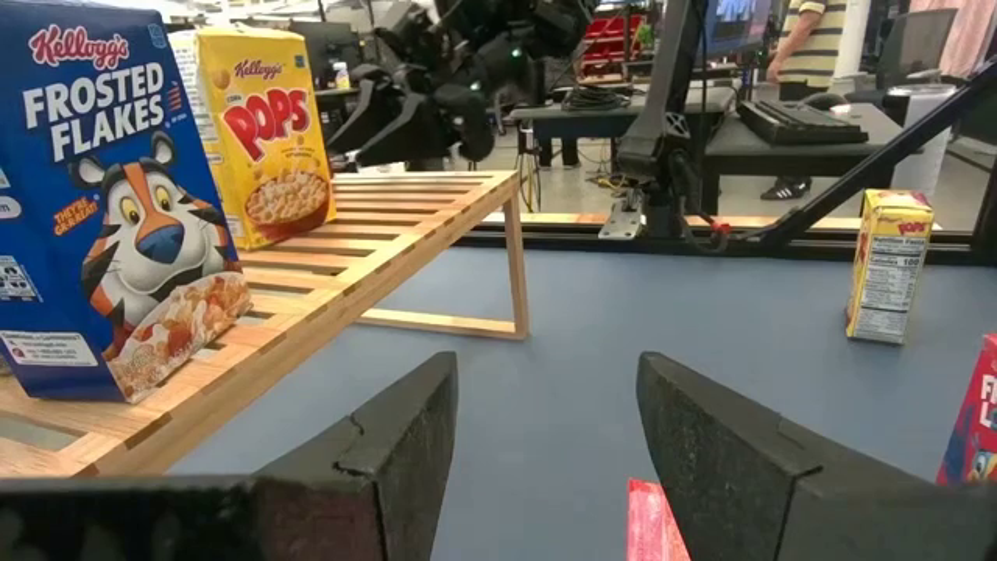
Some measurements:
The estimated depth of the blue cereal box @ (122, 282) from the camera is 0.161 m.
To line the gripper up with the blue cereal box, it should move 0.133 m left and 0.001 m up.
